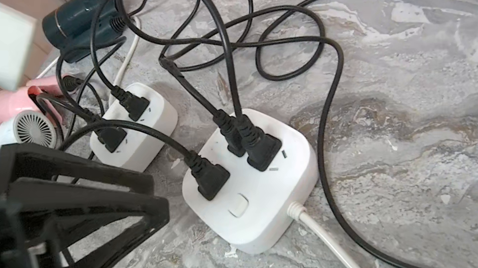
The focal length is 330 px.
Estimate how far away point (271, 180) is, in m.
0.253
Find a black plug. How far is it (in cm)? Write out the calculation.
Pixel: (210, 174)
Edges: (186, 161), (221, 188)
Size in pixels = sqrt((221 - 186)**2 + (188 - 161)**2) = 44 px
Physical size ~ 3.5 cm
Depth = focal length * physical size / size in pixels = 330 * 3.5 / 44 = 26.2 cm
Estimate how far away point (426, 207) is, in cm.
21.7
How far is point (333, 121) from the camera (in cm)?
28.2
